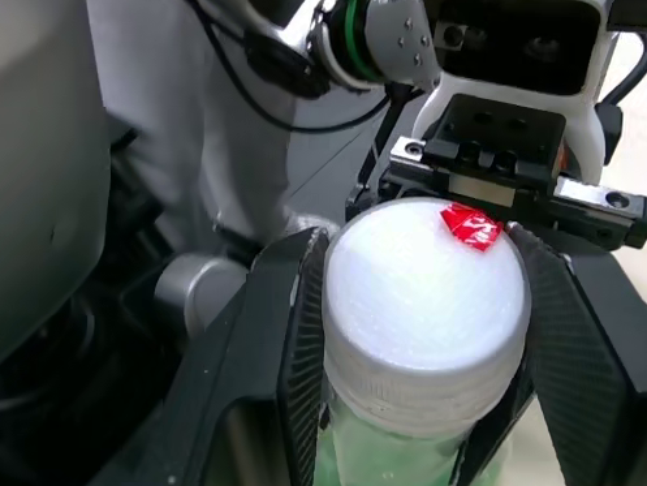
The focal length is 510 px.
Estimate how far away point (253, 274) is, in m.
0.078
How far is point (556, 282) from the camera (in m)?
0.078
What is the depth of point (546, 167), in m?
0.133
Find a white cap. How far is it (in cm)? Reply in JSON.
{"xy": [427, 312], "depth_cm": 8.8}
